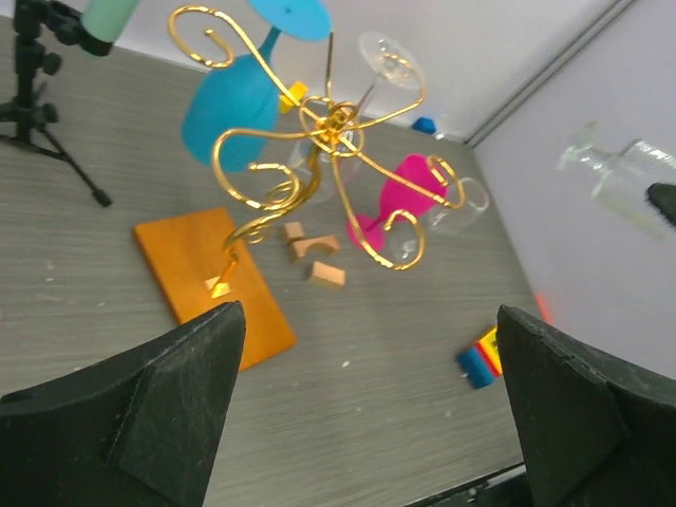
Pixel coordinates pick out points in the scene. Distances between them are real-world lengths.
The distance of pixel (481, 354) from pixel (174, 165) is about 0.550m.
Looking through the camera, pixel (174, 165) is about 0.657m away.
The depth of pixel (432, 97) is 0.987m.
